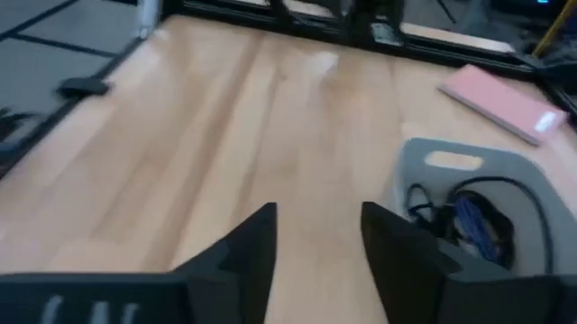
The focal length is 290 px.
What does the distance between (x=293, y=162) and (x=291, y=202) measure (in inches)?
2.15

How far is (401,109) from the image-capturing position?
1.426ft

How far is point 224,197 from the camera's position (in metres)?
0.289

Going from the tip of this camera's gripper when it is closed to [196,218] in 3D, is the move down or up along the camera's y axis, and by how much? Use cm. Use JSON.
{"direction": "down", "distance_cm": 3.2}

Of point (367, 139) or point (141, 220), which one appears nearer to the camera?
point (141, 220)

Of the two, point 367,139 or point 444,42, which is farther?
point 444,42

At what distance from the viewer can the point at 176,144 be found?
1.074 feet

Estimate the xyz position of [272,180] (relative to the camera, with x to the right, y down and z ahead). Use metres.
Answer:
(-0.018, 0.018, 0.312)

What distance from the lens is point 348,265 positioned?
0.259 metres

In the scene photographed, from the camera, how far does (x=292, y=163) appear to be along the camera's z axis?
0.332 metres

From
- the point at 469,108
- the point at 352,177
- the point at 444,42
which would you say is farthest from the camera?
the point at 444,42

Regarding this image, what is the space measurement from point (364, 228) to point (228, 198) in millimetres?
206

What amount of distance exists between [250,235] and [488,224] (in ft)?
0.939

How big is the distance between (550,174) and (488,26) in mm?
2634

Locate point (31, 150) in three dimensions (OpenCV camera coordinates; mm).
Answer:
(-264, -14, 295)

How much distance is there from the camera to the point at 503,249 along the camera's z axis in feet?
0.878

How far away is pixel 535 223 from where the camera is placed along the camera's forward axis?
0.254 m

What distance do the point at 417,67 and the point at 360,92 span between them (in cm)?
16.5

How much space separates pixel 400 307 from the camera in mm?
76

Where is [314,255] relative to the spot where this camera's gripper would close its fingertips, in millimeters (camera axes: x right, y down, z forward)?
(11, 63, 152)

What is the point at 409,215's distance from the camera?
0.944 ft

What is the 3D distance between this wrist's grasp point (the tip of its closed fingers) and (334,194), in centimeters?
20.5

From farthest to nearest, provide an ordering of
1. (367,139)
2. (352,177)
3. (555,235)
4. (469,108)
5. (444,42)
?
(444,42) > (469,108) > (367,139) > (352,177) > (555,235)

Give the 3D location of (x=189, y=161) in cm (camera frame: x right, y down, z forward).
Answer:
(-10.7, -0.3, 31.4)

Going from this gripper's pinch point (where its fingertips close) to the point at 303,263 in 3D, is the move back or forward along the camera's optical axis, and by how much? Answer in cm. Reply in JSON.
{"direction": "forward", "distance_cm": 14.6}

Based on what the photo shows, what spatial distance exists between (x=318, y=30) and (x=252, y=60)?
0.157m

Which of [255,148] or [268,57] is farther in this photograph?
[268,57]
